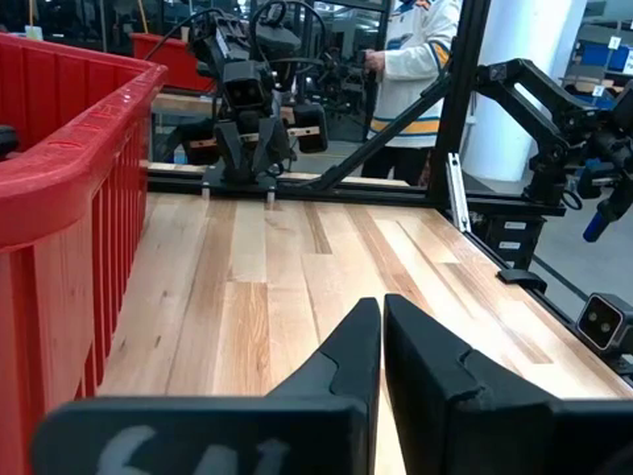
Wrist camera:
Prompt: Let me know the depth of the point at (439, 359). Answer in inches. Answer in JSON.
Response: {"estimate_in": 3}

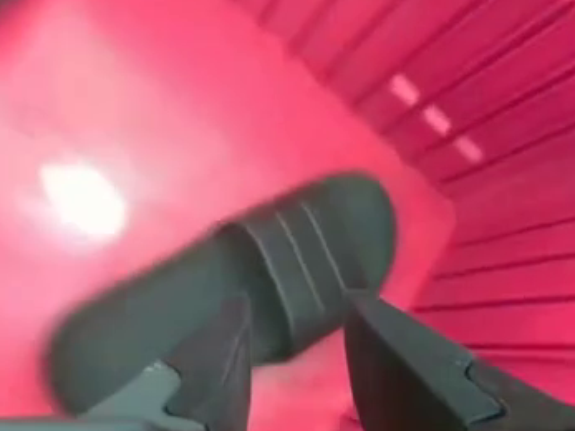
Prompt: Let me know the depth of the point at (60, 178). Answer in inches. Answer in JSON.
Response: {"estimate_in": 14}

